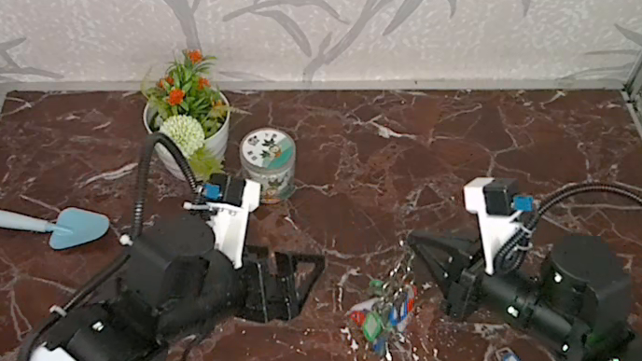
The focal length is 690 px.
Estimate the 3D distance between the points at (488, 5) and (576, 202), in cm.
35.9
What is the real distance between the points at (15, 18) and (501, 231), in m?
0.88
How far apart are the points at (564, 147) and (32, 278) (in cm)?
88.0
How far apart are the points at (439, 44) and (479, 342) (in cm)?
53.6
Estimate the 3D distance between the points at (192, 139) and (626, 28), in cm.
78.9
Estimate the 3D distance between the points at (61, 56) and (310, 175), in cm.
50.5
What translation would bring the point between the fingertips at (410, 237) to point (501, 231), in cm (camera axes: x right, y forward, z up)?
7.4, -9.4, 1.8
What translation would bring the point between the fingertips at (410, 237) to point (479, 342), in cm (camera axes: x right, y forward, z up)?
12.2, 15.3, -16.3
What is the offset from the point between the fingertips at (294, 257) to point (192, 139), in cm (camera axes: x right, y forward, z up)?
-14.0, 20.0, 13.5
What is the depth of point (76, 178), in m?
1.12
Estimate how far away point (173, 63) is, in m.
1.04
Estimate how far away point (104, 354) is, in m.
0.56
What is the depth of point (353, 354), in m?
0.92
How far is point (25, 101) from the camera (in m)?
1.23
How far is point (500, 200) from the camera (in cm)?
66.6
